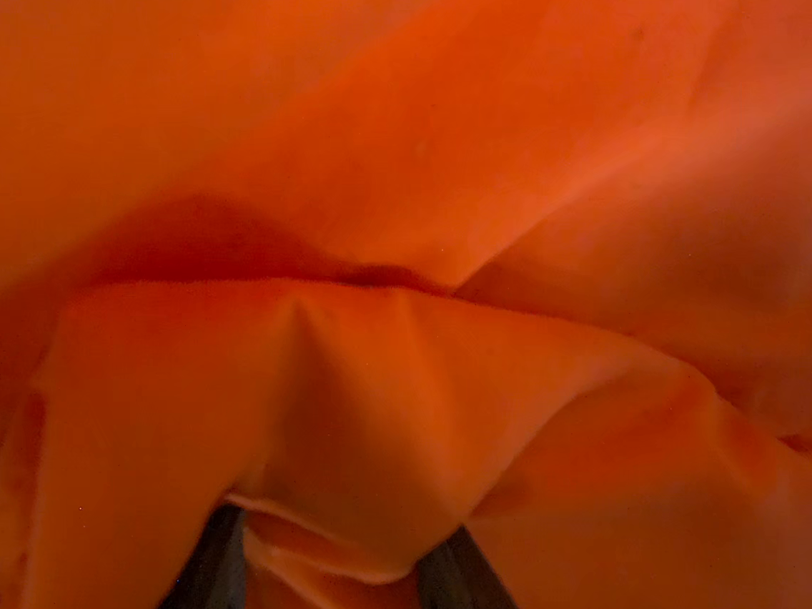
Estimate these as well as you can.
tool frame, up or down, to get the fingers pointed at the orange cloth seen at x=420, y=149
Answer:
up
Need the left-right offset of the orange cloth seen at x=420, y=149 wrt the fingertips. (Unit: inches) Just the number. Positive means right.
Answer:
+0.5
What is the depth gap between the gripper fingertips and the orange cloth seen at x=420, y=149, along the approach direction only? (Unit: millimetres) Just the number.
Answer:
8
